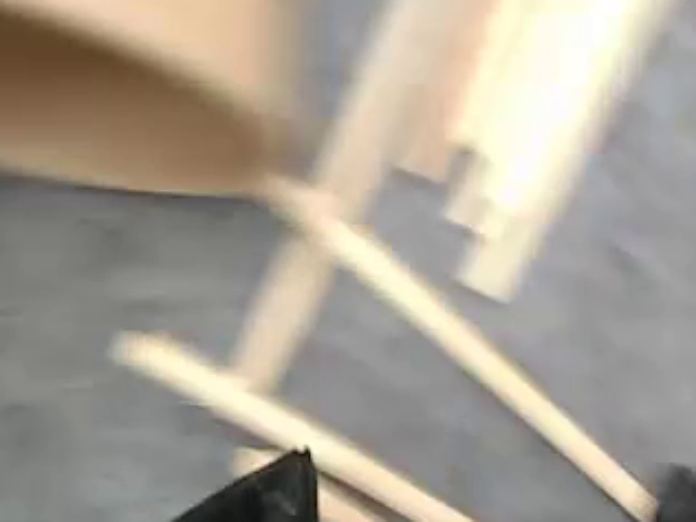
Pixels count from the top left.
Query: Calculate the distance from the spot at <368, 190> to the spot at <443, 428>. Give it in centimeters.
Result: 4.7
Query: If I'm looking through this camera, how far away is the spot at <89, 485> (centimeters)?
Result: 16.2
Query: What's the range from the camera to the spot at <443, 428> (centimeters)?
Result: 18.9
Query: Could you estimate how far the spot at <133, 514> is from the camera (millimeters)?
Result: 164
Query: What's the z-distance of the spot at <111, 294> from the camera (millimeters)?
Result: 164
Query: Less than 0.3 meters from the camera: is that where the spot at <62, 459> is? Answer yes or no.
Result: Yes.
